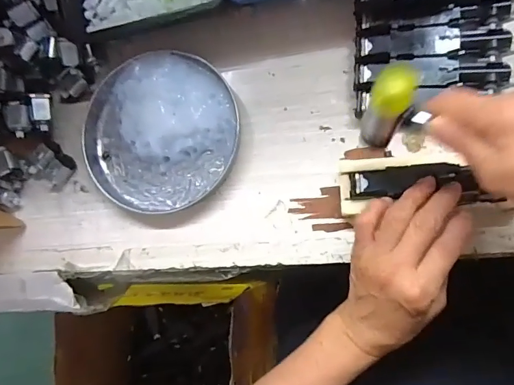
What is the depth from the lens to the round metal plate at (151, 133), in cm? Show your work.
Edge pixels: (160, 50), (160, 214)
Real span across the line of sight ≈ 14.8 cm
Span in the image = 214 - 50 = 164 px
Focal length ≈ 410 px
Depth = focal length × real span / span in the image = 410 × 14.8 / 164 = 37.0 cm
